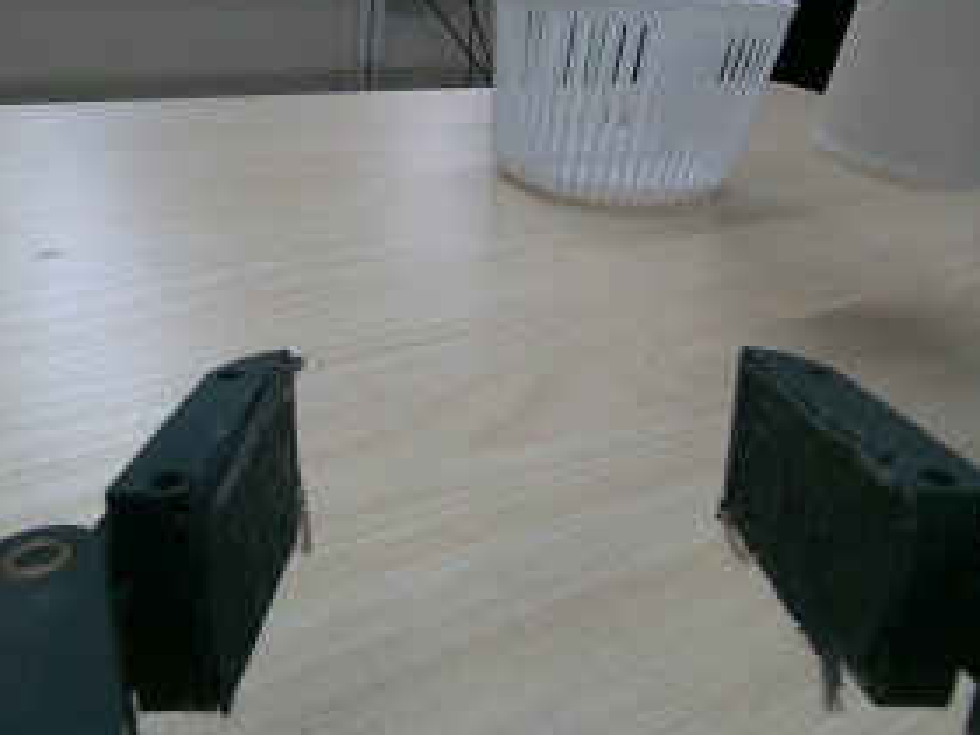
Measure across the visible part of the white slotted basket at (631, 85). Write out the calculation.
Physical size ≈ 12.7 cm
Edges: (496, 63), (773, 69)
Apparent size = √((773 − 496)² + (69 − 63)²) = 277 px
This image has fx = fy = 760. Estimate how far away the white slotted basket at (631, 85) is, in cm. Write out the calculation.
Distance from the camera = focal length × physical size ÷ apparent size = 760 × 12.7 ÷ 277 = 34.8 cm
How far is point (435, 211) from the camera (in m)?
0.34
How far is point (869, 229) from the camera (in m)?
0.38
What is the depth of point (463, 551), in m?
0.17
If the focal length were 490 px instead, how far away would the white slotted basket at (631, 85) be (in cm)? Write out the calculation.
Distance from the camera = focal length × physical size ÷ apparent size = 490 × 12.7 ÷ 277 = 22.5 cm
